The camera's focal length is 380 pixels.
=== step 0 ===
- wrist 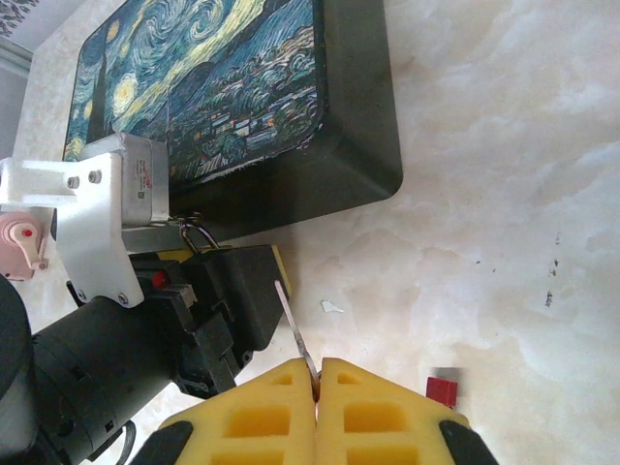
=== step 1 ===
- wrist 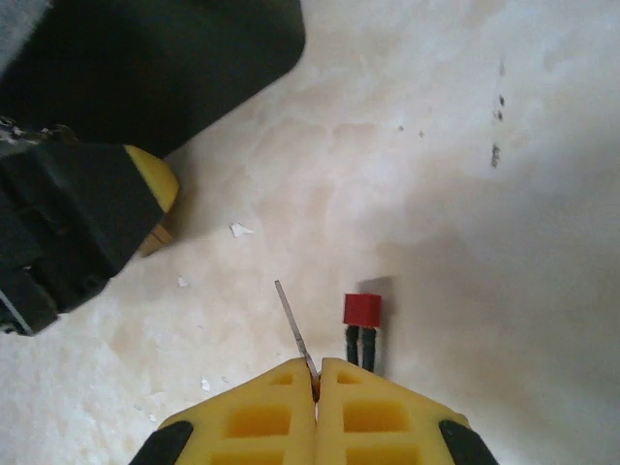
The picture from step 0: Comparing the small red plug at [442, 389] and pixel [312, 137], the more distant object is the small red plug at [442, 389].
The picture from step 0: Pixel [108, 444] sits 15.7 centimeters from the camera.
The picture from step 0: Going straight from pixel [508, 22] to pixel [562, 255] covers 12.7 centimeters.
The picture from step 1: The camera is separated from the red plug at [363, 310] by 12.5 centimeters.
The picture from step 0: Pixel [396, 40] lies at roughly 23.9 centimeters from the camera.
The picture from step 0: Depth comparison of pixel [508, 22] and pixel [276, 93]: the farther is pixel [508, 22].
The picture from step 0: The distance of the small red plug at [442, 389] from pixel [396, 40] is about 20.5 centimeters.
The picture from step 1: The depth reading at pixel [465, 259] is 11.4 centimeters.
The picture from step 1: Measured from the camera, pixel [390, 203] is 13.1 centimeters away.
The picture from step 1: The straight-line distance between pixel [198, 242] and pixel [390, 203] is 11.2 centimeters.
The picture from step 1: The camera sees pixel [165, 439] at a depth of 5.9 centimeters.
